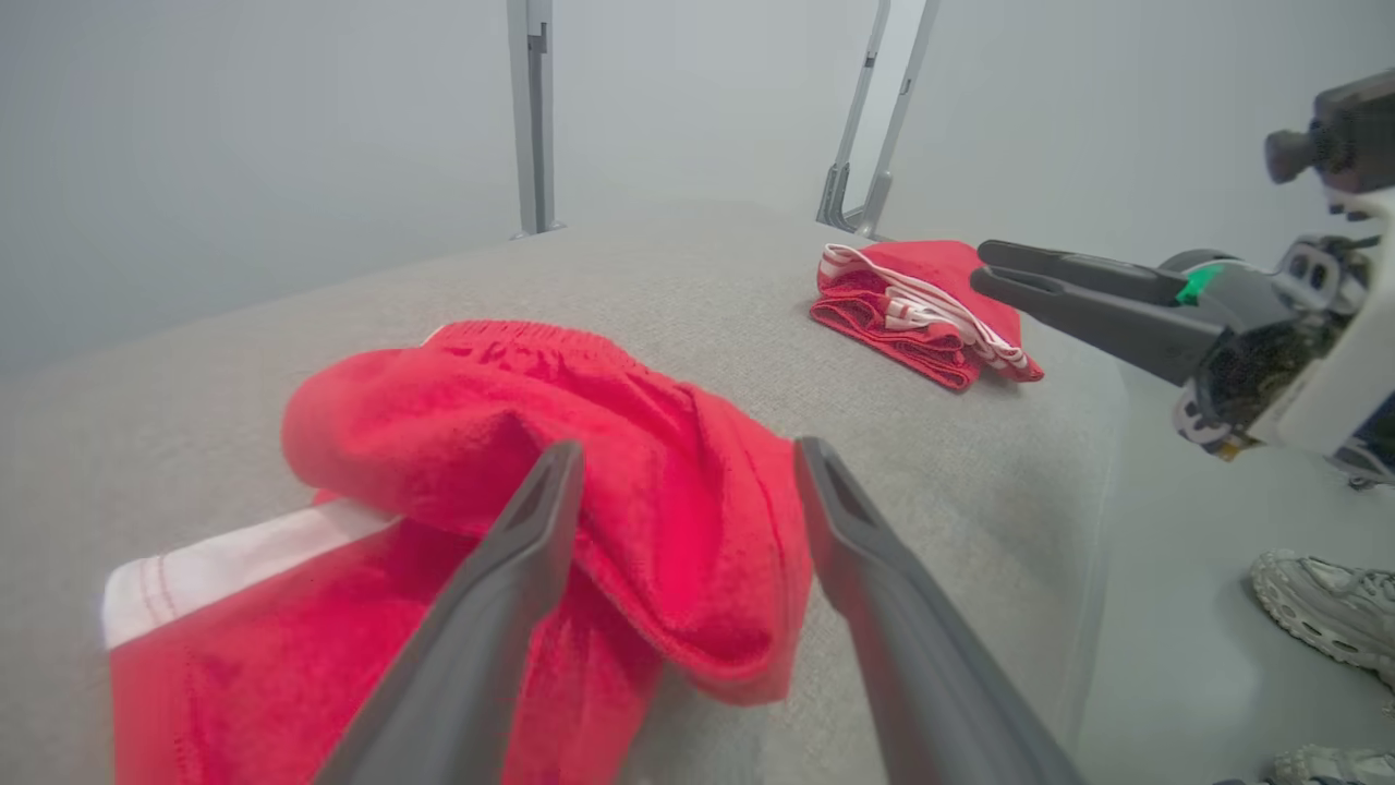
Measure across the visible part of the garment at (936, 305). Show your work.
Physical size ≈ 14.7 cm
Endpoints: (825, 249), (1021, 349)
Size in pixels = √((1021 - 825)² + (349 - 249)²) = 220 px
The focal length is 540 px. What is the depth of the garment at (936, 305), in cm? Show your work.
Depth = focal length · physical size / size in pixels = 540 · 14.7 / 220 = 36.1 cm
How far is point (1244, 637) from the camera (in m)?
0.65
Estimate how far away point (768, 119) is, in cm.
112.0
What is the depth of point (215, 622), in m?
0.14
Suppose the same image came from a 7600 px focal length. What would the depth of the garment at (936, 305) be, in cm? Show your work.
Depth = focal length · physical size / size in pixels = 7600 · 14.7 / 220 = 507.8 cm
